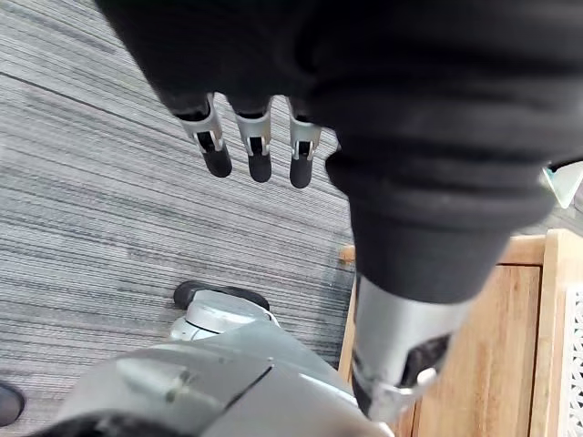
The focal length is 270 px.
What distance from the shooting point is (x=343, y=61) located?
0.134 ft

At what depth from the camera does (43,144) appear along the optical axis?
0.458 meters

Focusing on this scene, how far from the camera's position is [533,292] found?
0.321 metres

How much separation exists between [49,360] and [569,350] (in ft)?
2.317

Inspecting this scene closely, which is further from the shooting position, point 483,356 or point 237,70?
point 483,356

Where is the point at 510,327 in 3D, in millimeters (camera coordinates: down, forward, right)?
(121, 334, 260)

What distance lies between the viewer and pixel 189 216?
541mm

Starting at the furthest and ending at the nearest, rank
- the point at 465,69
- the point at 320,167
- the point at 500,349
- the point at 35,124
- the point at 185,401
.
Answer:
the point at 320,167
the point at 35,124
the point at 500,349
the point at 185,401
the point at 465,69

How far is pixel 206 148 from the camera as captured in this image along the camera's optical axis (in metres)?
0.150

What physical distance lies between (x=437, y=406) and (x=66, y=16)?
0.881 metres

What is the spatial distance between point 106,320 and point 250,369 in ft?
1.684

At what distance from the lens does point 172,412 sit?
0.091 meters

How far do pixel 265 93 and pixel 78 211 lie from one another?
1.787 feet

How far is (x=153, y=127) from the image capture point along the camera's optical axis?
20.58 inches

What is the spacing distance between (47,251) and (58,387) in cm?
22.2

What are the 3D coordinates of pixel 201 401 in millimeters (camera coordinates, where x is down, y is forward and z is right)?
(48, 76, -26)

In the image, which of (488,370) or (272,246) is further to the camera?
(272,246)

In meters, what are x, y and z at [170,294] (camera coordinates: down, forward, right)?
(0.126, 0.520, -0.238)

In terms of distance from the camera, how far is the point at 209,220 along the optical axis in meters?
0.555

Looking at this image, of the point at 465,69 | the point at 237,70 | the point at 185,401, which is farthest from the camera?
the point at 185,401

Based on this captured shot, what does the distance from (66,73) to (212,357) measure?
617 millimetres

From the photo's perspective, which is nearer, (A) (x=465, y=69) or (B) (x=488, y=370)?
(A) (x=465, y=69)

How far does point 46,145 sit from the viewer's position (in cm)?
45.9
